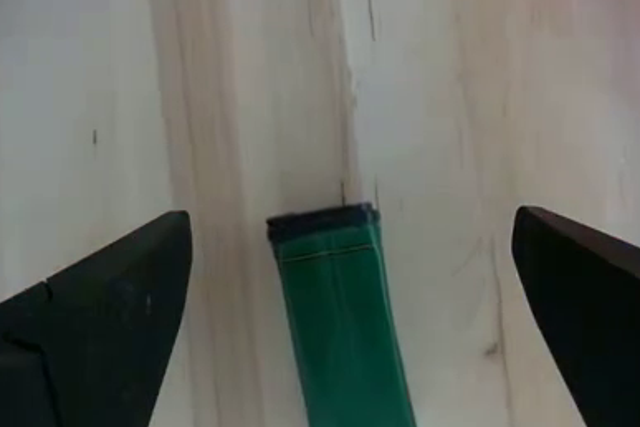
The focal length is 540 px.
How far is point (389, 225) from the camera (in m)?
0.199
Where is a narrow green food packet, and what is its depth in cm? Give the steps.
Position in the image: (343, 335)
Edge pixels: (293, 341), (392, 324)
Size in the image = sqrt((392 - 293)^2 + (341 - 324)^2) = 100 px
True size: about 2.6 cm
Depth = focal length * true size / size in the image = 540 * 2.6 / 100 = 14.0 cm
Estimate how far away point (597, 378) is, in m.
0.082
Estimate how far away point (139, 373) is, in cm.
8.1
